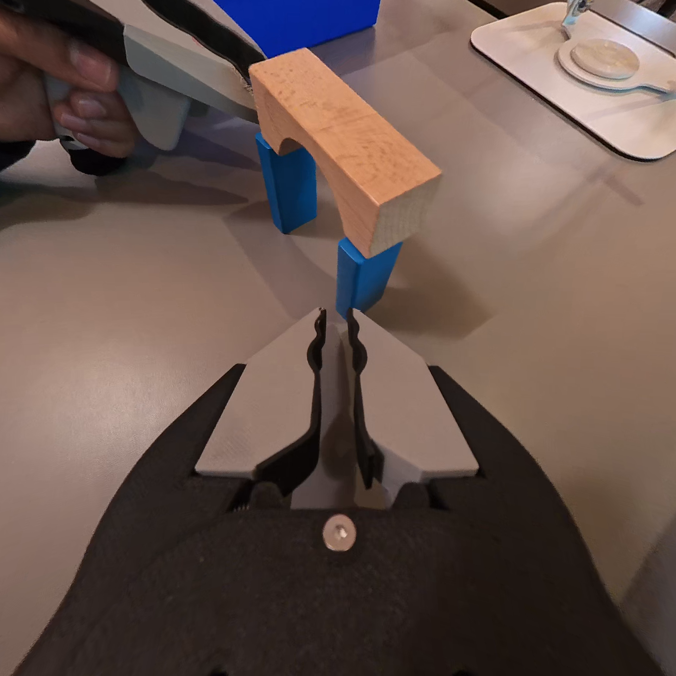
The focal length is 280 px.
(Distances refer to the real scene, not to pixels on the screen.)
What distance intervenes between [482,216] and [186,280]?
0.214m

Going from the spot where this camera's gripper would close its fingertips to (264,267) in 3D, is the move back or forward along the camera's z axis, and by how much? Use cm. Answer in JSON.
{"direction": "forward", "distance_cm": 3.5}

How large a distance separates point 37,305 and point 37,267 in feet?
0.098

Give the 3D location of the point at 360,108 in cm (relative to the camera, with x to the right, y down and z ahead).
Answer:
(0.9, -8.9, 10.9)

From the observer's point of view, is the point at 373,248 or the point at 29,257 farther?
the point at 29,257

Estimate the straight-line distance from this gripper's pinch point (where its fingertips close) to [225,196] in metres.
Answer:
0.134

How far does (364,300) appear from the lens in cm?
15.9

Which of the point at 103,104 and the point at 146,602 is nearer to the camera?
the point at 146,602

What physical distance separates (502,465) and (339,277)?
4.10 inches

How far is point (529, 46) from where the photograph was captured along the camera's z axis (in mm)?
292

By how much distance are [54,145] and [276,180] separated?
0.681 feet

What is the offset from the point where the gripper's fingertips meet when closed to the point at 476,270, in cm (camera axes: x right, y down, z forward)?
(9.4, -3.1, 4.0)

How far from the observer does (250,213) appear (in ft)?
0.671

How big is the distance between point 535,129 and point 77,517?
1.361 feet

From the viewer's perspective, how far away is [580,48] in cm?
27.7

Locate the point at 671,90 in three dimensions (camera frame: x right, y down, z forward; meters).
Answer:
(0.309, -0.229, 0.263)

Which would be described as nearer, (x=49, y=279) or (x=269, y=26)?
(x=49, y=279)

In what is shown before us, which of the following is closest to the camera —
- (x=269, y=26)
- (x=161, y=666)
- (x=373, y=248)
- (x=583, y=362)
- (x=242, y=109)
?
(x=161, y=666)

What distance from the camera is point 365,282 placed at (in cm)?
14.2

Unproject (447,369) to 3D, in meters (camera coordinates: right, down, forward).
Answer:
(0.064, 0.018, 0.166)

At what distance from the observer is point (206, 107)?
18.5 cm

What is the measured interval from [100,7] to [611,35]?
1.538ft

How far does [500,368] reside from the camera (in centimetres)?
16.7

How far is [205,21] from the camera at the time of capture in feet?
0.489

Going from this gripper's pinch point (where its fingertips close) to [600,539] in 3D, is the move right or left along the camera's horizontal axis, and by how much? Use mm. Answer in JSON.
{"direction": "right", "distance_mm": 127}

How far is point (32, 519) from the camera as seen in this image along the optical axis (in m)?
0.132

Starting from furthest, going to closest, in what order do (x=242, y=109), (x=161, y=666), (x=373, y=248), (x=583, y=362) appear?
(x=583, y=362), (x=242, y=109), (x=373, y=248), (x=161, y=666)
